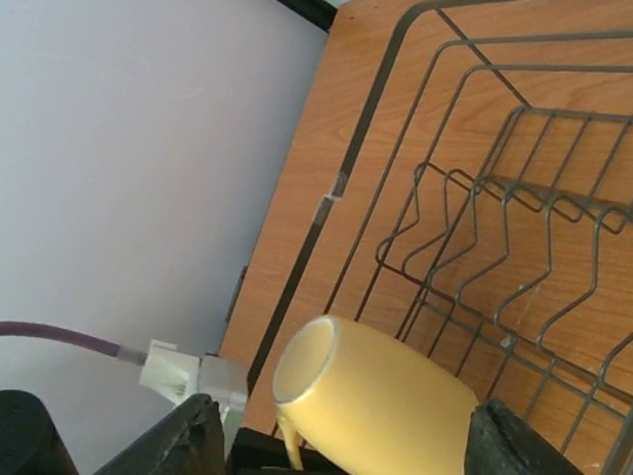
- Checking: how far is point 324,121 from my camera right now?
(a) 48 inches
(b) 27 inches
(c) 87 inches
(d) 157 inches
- (b)
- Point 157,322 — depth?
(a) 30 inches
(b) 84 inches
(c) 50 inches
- (a)
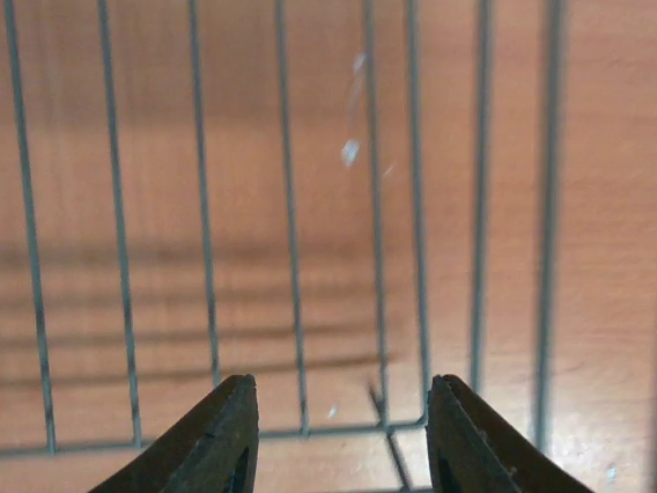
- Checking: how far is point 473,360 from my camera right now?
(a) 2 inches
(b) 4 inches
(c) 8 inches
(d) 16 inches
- (c)
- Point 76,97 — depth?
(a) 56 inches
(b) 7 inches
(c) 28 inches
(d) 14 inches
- (b)
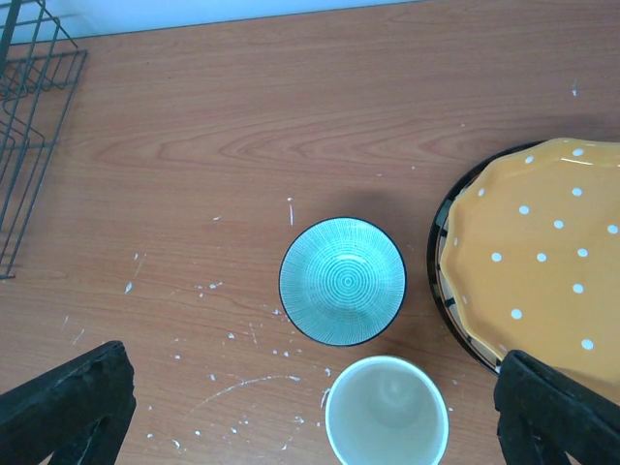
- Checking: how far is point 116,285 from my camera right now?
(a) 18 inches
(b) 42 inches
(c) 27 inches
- (a)
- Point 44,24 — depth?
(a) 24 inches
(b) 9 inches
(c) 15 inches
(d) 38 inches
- (a)
